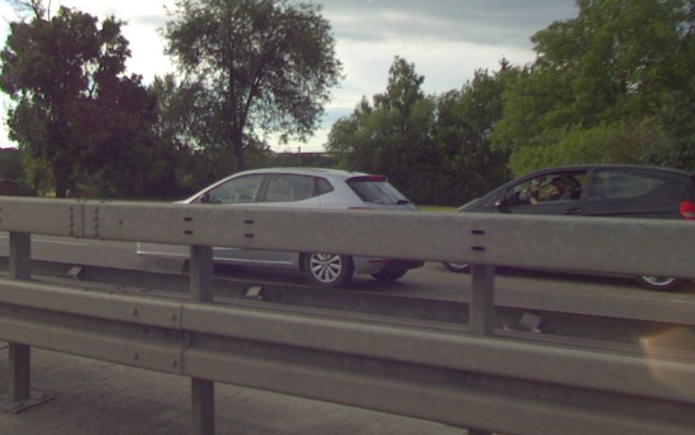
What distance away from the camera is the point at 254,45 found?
21.1 meters

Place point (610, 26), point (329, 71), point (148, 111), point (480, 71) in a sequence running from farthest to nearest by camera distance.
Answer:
point (480, 71) > point (610, 26) > point (148, 111) > point (329, 71)

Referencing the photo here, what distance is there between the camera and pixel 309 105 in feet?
73.8

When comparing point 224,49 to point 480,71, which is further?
point 480,71

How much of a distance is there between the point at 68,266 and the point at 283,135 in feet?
38.2

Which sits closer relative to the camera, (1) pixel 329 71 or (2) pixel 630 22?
(1) pixel 329 71

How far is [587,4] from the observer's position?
51.2 meters

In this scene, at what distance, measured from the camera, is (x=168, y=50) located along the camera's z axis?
74.3ft

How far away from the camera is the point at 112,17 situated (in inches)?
1021

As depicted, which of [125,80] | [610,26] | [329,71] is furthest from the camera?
[610,26]

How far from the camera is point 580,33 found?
51520mm

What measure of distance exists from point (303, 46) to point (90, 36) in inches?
303

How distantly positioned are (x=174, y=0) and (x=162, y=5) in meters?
0.71

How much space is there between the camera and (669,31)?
152ft

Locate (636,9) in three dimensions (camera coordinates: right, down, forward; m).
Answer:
(14.99, -10.85, 47.36)

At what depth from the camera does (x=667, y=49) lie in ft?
167

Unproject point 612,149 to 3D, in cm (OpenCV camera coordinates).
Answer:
(979, -261, 3414)

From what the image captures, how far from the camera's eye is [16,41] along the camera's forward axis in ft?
76.9

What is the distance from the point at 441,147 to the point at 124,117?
5945 cm

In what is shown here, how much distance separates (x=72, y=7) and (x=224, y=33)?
741cm

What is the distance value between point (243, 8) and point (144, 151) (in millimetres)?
5534

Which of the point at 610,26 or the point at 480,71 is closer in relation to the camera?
the point at 610,26

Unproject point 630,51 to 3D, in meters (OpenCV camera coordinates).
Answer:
(14.65, -8.68, 47.39)
